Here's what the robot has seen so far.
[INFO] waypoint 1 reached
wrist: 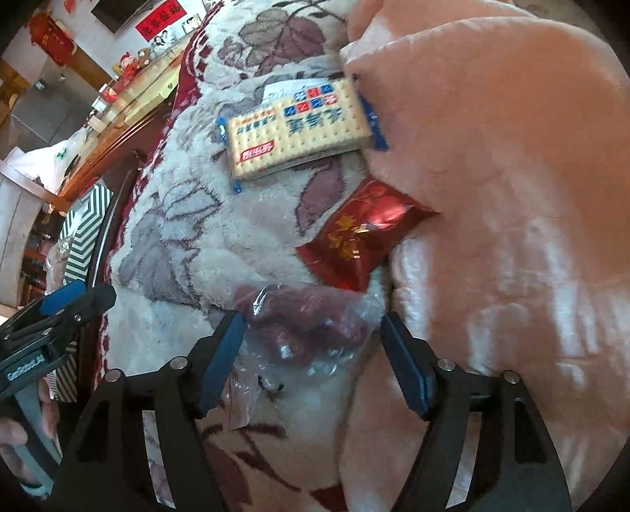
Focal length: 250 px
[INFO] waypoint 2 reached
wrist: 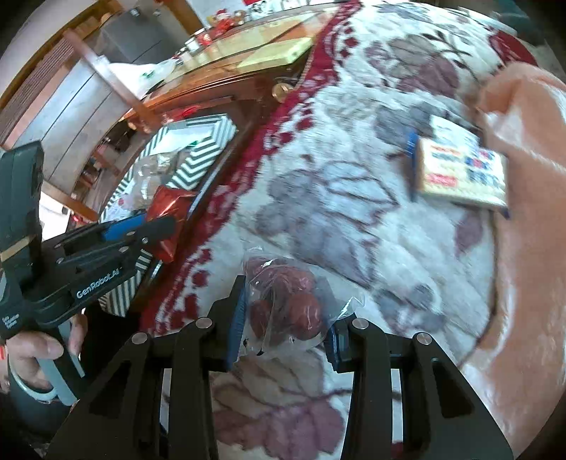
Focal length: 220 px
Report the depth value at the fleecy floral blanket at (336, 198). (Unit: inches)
roughly 8.0 inches
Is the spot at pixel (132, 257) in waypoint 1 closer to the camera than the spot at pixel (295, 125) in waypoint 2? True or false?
true
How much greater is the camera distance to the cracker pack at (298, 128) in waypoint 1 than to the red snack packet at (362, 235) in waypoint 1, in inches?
roughly 1.5 inches
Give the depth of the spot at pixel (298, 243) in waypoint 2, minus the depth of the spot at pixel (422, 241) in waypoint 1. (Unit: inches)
2.7 inches
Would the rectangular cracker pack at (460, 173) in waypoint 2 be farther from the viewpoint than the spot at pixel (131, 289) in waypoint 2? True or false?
false
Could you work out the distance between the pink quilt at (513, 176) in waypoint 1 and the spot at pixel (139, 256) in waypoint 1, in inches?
roughly 10.9 inches
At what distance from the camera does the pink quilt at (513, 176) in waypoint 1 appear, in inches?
roughly 2.9 inches
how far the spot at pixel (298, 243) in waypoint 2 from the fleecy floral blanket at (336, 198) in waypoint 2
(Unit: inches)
roughly 2.3 inches
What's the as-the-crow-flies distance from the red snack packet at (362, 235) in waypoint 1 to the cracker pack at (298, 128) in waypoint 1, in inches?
roughly 3.7 inches
